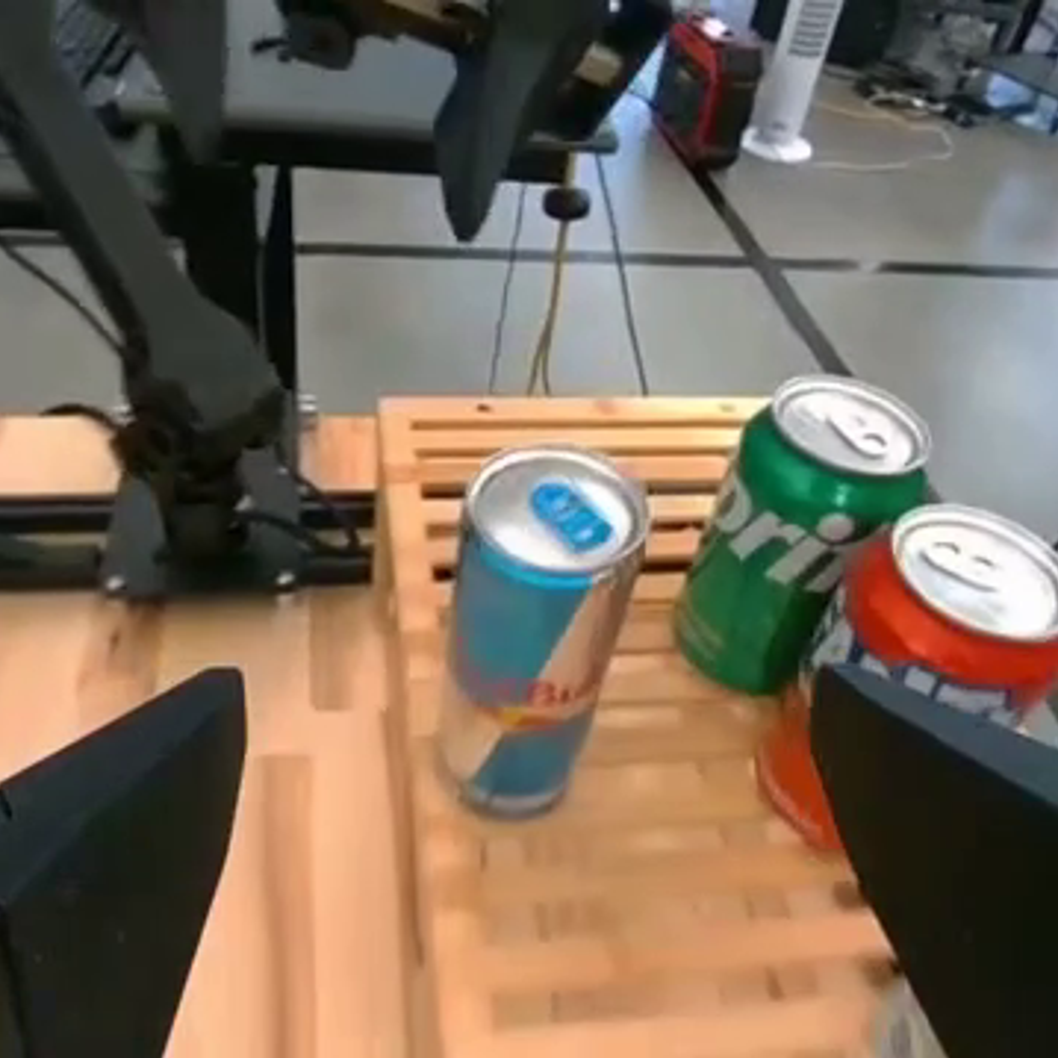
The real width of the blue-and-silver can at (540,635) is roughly 4.9 cm.
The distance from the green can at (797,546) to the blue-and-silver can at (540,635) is 11.3 cm.
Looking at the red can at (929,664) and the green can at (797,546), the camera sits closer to the red can.
